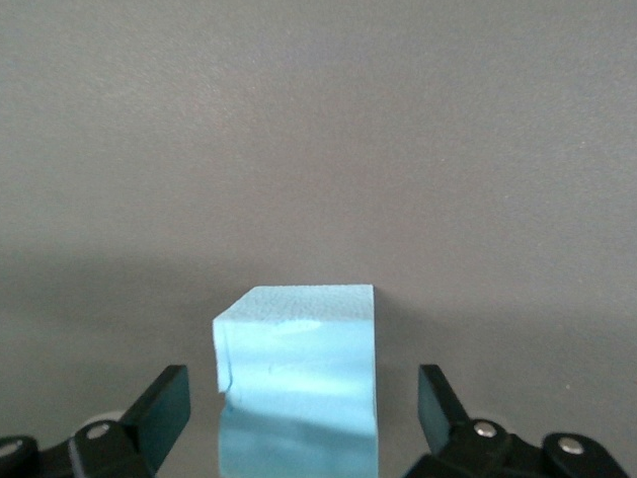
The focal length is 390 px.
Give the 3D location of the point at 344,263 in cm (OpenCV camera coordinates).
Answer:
(1.3, 1.2, 19.3)

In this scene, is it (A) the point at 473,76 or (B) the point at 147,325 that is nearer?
(A) the point at 473,76

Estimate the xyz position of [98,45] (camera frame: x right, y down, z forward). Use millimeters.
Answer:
(-108, -96, 193)

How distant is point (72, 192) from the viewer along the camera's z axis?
20.1cm

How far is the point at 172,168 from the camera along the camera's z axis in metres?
0.20

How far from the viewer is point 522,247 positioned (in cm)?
18.5

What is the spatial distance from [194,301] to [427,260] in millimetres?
119

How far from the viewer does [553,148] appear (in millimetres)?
180

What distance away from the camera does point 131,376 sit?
20.9cm

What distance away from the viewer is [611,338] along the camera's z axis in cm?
18.6

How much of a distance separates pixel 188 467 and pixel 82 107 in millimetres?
197

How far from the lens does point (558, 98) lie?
0.583ft

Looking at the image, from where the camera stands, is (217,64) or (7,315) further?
(7,315)

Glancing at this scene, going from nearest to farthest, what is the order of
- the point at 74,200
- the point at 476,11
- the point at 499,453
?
the point at 499,453, the point at 476,11, the point at 74,200

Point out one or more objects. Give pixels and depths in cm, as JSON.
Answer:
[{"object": "blue block", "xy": [297, 381], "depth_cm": 13.4}]

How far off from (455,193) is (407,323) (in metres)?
0.07

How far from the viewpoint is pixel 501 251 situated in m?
0.19

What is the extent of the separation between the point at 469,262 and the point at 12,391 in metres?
0.25
